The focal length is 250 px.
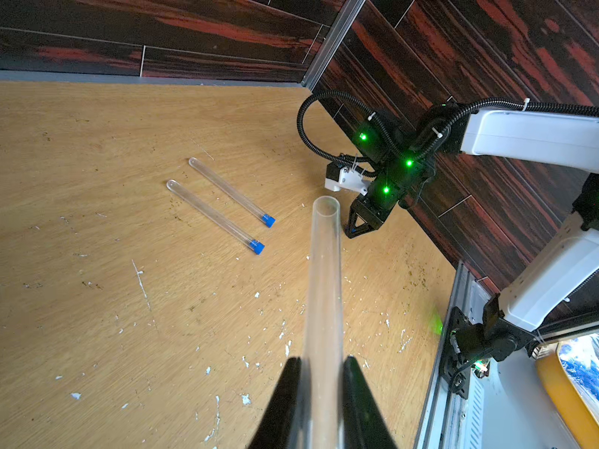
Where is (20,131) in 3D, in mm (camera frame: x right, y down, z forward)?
(-321, -101, 319)

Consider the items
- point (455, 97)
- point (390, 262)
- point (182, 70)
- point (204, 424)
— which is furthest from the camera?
point (455, 97)

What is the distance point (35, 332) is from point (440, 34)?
0.848 meters

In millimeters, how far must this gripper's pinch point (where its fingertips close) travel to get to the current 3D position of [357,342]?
352

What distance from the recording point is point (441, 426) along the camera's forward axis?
0.407 metres

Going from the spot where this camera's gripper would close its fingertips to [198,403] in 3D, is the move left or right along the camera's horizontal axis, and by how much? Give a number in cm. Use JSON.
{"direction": "left", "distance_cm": 11.1}

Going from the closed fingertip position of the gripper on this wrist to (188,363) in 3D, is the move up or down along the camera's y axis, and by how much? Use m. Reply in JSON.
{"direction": "down", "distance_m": 0.090}

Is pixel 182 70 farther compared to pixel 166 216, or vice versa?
pixel 182 70

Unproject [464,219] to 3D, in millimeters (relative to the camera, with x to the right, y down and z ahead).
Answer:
(479, -12, 698)

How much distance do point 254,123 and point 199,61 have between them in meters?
0.143

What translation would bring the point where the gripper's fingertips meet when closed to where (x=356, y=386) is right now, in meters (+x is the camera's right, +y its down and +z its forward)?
(0.011, -0.004, -0.017)

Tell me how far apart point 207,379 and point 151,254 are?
15.2 centimetres

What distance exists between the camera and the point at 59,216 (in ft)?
0.957

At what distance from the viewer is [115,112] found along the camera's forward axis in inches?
15.66

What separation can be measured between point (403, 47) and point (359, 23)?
138mm

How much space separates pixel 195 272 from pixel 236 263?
0.180ft

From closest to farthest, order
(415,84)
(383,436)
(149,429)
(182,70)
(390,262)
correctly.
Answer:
1. (383,436)
2. (149,429)
3. (182,70)
4. (390,262)
5. (415,84)

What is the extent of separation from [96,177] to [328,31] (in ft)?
2.215

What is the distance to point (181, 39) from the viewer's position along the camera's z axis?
1.497 ft

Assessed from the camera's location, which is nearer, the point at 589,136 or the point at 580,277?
the point at 589,136

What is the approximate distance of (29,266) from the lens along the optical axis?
0.258 metres

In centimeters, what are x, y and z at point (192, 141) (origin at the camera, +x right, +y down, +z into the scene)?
(-18.0, -13.1, 44.5)

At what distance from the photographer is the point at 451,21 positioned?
1.862ft

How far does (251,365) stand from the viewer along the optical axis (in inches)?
12.22

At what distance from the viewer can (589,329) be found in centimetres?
60.0

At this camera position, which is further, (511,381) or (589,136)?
(511,381)

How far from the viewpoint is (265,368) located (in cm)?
31.7
